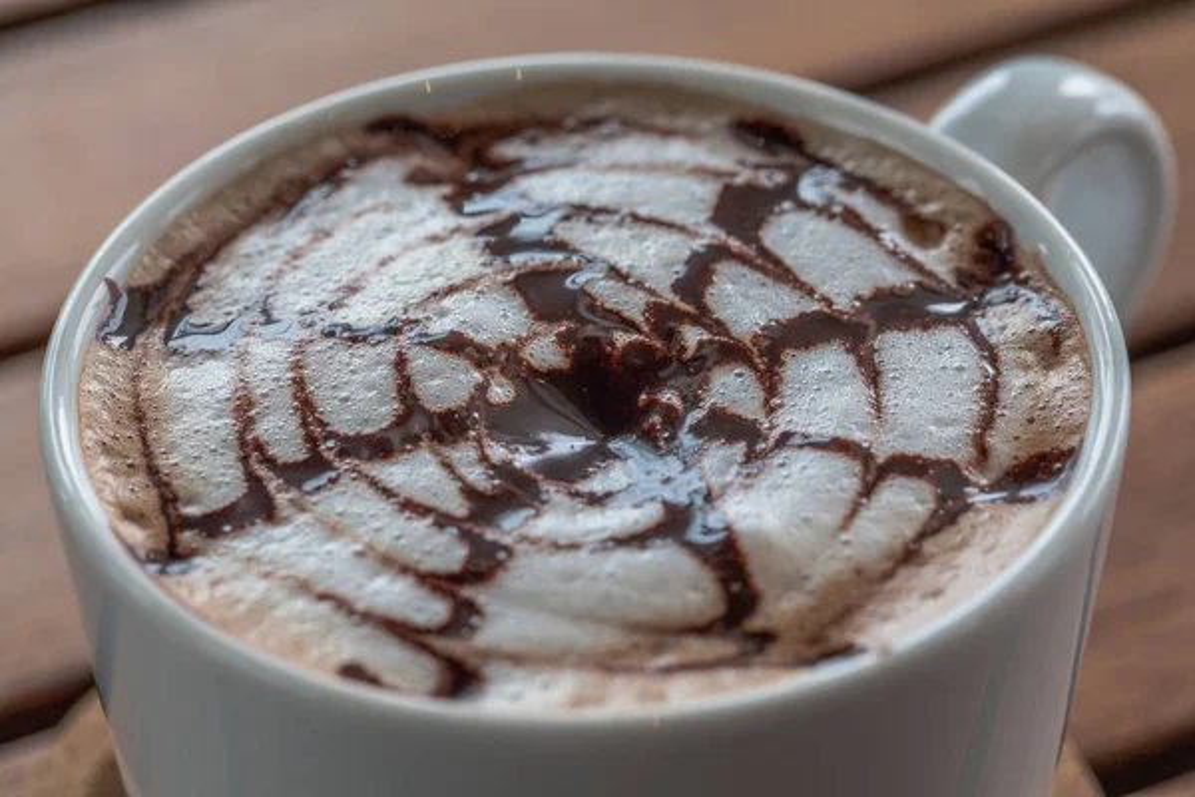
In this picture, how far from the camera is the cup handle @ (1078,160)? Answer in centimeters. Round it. The depth of the cup handle @ (1078,160) is 24cm.
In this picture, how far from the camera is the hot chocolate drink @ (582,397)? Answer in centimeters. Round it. The depth of the hot chocolate drink @ (582,397) is 20cm.
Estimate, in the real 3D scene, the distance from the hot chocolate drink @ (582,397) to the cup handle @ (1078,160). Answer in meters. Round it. In the real scene, the hot chocolate drink @ (582,397) and the cup handle @ (1078,160) are separated by 0.07m, point to point.
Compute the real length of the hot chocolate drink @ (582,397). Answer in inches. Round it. The real-world length of the hot chocolate drink @ (582,397) comes to approximately 3in.
